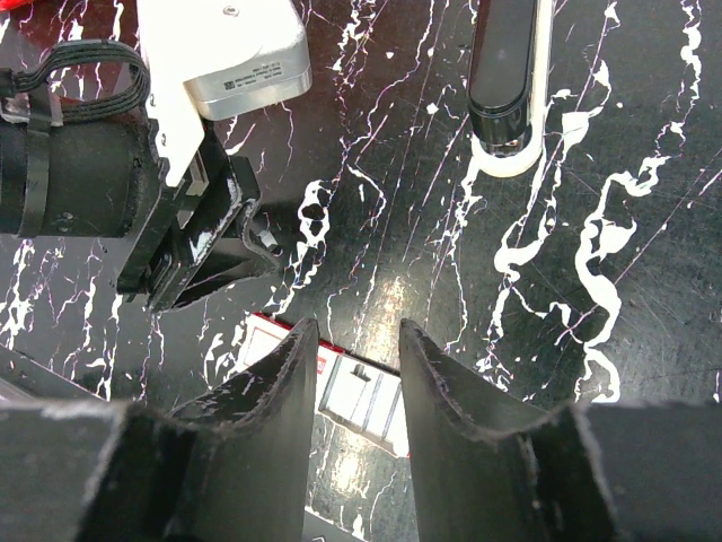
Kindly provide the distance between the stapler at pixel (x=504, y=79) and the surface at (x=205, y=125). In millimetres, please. 125 mm
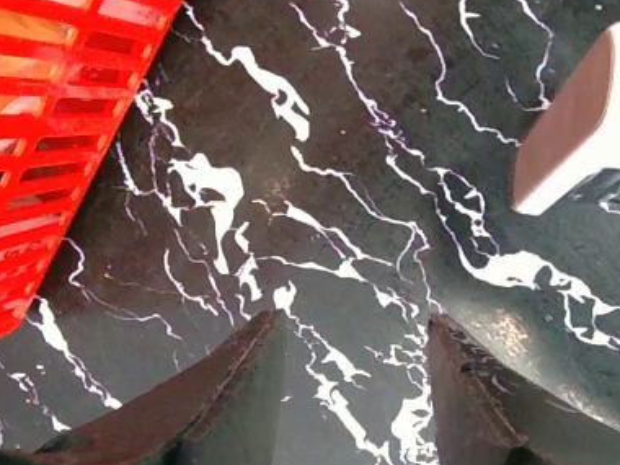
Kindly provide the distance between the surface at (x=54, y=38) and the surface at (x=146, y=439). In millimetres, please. 193 mm
